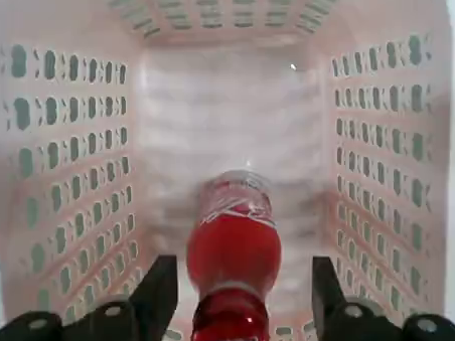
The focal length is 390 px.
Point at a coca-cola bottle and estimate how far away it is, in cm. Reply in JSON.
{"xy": [233, 263], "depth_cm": 17.9}
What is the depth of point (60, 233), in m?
0.195
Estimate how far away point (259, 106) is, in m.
0.305
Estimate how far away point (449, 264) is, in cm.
16.1
